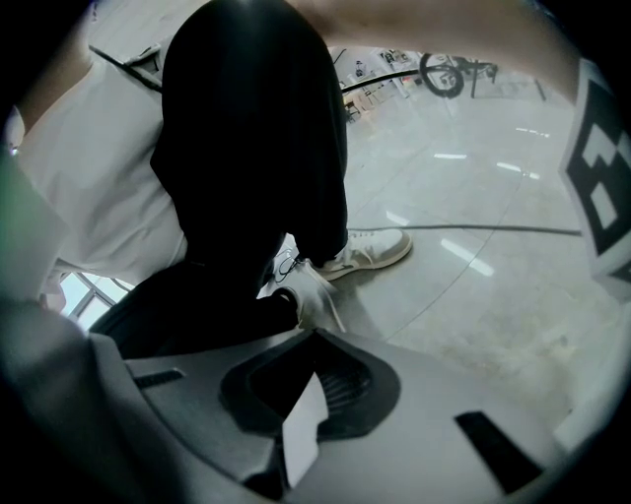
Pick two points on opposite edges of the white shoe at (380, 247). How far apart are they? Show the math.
Physical size ~ 21.0 cm
Opposite edges: (325, 262), (411, 240)
Size in pixels = sqrt((411 - 325)**2 + (262 - 240)**2) = 89 px
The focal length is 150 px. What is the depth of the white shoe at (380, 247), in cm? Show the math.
Depth = focal length * physical size / size in pixels = 150 * 21.0 / 89 = 35.4 cm
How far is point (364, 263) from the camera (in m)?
0.340
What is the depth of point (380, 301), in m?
0.294
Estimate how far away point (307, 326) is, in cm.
39.5
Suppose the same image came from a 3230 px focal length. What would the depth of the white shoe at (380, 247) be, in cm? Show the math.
Depth = focal length * physical size / size in pixels = 3230 * 21.0 / 89 = 762.1 cm
